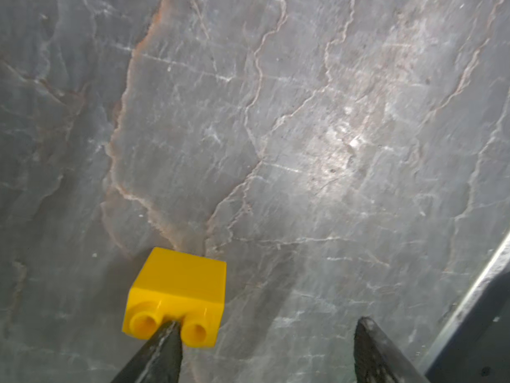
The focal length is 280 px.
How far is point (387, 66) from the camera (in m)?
0.11
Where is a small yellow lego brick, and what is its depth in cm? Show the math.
Pixel: (179, 284)
Opposite edges: (130, 289), (223, 308)
Span in pixels = sqrt((223 - 130)^2 + (308 - 289)^2) = 95 px
True span: about 3.0 cm
Distance = focal length * true span / span in pixels = 280 * 3.0 / 95 = 8.8 cm
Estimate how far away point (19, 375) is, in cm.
12.2
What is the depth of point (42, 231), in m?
0.11
